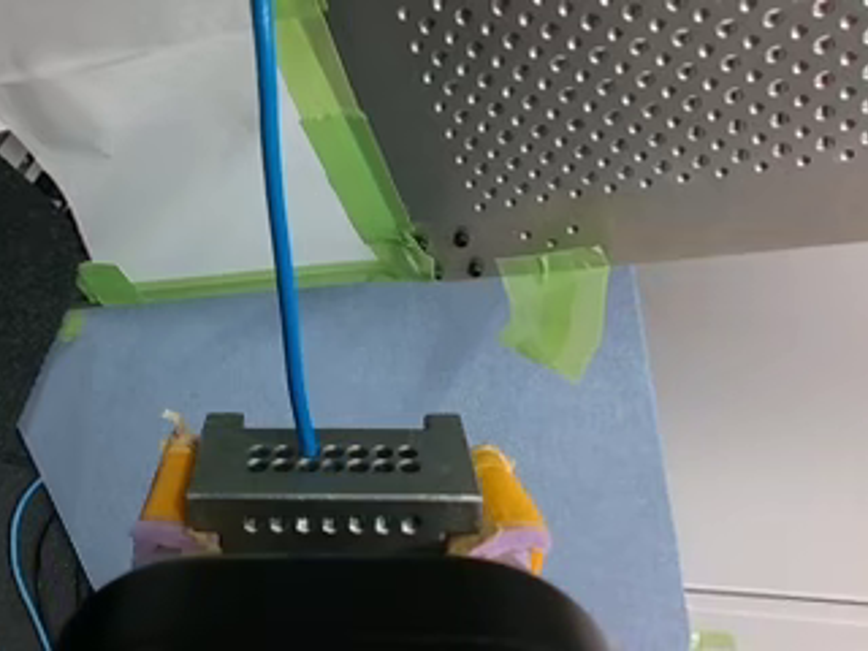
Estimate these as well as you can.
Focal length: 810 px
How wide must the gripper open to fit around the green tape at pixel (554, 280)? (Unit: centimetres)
6.1 cm

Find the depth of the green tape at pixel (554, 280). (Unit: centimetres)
56.2 cm

